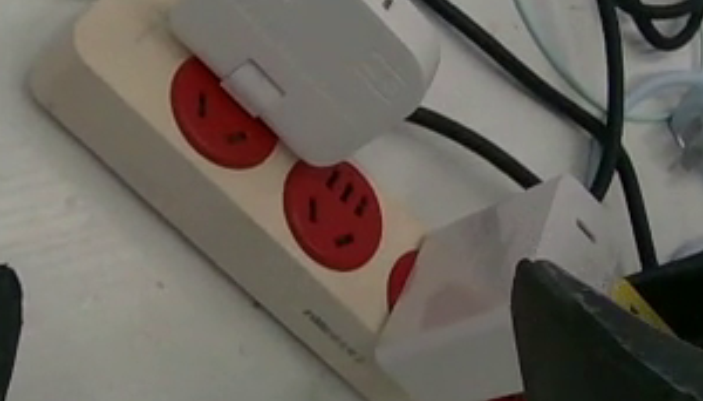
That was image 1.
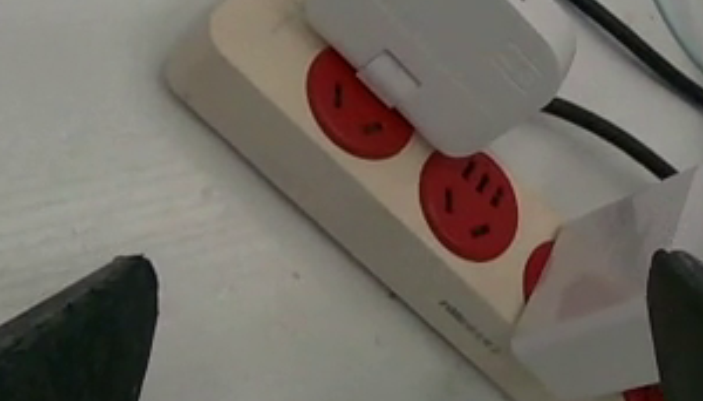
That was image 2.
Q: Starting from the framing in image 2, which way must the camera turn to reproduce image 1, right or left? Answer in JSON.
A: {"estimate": "right"}
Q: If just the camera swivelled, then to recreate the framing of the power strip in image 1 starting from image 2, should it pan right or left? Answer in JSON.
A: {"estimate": "right"}
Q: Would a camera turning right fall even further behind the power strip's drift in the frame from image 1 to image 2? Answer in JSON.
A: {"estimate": "no"}
